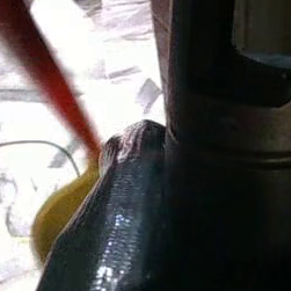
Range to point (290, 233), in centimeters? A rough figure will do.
The estimated depth of point (290, 233) from the camera is 6 cm.
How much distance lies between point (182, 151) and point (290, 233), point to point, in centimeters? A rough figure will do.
Taking depth into account, point (182, 151) and point (290, 233) are 2 cm apart.
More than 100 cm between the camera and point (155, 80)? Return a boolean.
True
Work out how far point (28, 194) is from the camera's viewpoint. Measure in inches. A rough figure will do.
Looking through the camera, point (28, 194) is about 47 in away.
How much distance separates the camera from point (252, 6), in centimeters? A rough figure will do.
The z-distance from the camera to point (252, 6) is 50 cm.
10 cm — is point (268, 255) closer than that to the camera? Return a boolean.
True
